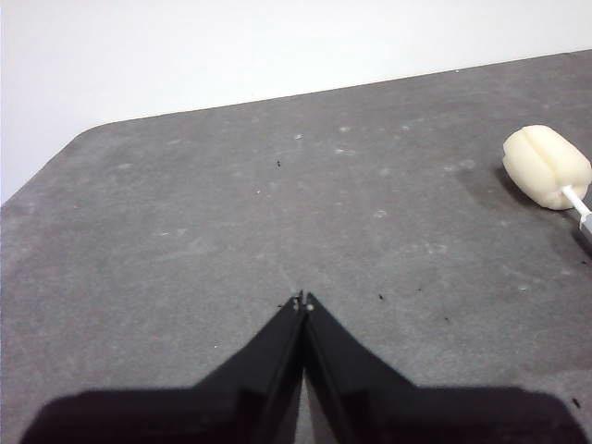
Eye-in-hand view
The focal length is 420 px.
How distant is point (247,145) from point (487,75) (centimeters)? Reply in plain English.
Measured point to point, point (487,75) and point (247,145) are 41.3cm apart.
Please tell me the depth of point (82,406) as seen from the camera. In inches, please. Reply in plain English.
In camera coordinates, point (82,406) has a depth of 2.2in.
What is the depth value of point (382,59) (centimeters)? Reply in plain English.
The camera sees point (382,59) at a depth of 72.0cm.
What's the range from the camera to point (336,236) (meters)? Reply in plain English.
From the lens, point (336,236) is about 0.367m away.
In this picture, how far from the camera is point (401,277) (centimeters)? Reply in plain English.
From where the picture was taken, point (401,277) is about 31.0cm away.
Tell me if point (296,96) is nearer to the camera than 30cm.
No
